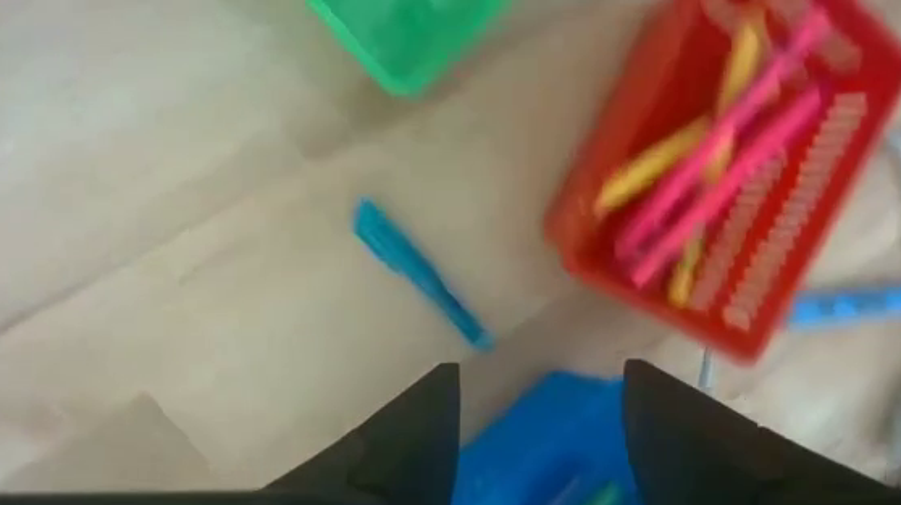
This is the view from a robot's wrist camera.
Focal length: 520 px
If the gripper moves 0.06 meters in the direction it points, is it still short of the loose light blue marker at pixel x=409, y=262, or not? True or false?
true
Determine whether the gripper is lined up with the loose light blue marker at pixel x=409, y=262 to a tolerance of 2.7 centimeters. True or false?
false
